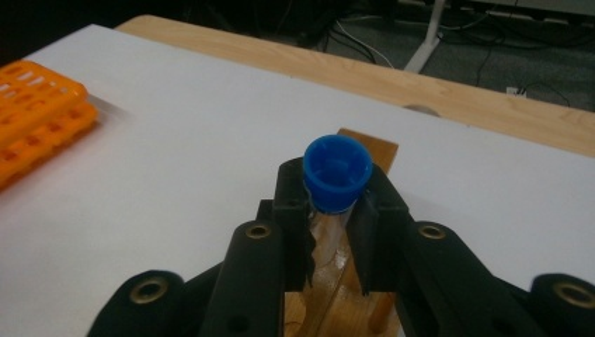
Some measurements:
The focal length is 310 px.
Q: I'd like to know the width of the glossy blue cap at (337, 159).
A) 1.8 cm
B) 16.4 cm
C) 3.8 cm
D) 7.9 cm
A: A)
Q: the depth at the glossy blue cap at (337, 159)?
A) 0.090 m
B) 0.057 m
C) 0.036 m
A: A)
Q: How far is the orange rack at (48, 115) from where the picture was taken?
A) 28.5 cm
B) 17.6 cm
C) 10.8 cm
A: A)
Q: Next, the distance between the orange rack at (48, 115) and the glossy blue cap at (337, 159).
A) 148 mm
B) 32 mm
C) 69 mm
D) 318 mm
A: D)
